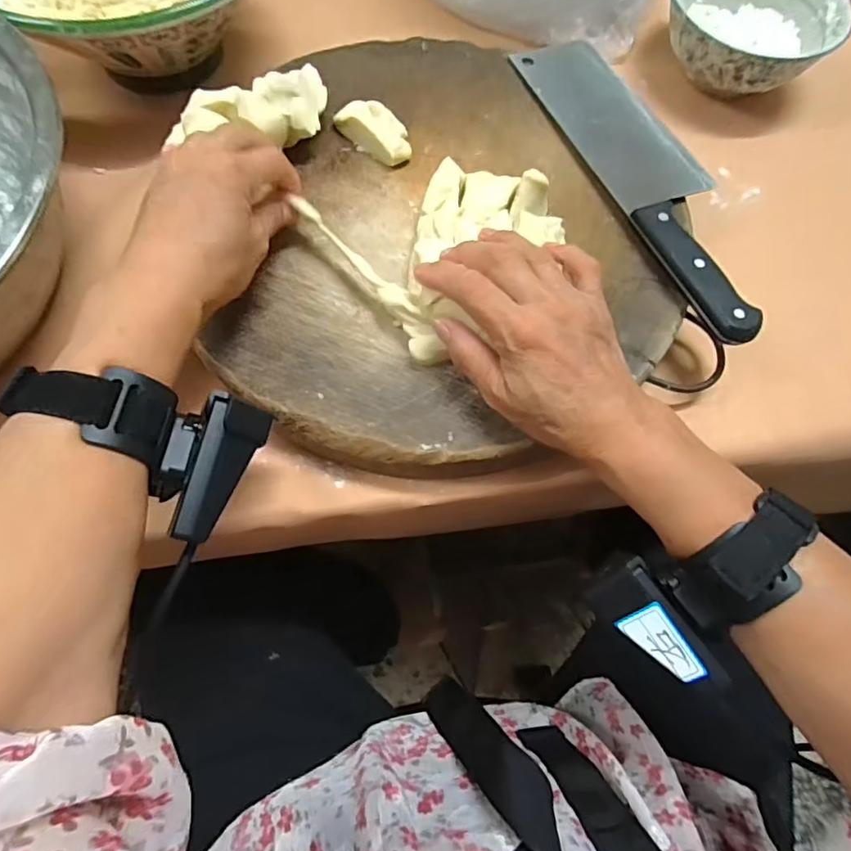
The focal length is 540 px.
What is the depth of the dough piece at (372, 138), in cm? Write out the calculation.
Edge pixels: (346, 104), (407, 162)
Physical size ≈ 6.0 cm
Apparent size = √((407 − 346)² + (162 − 104)²) = 84 px
Distance from the camera = focal length × physical size ÷ apparent size = 540 × 6.0 ÷ 84 = 38.6 cm
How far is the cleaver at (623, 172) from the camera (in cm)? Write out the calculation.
Edge pixels: (543, 47), (760, 331)
Physical size ≈ 25.4 cm
Apparent size = √((760 − 543)² + (331 − 47)²) = 357 px
Distance from the camera = focal length × physical size ÷ apparent size = 540 × 25.4 ÷ 357 = 38.4 cm
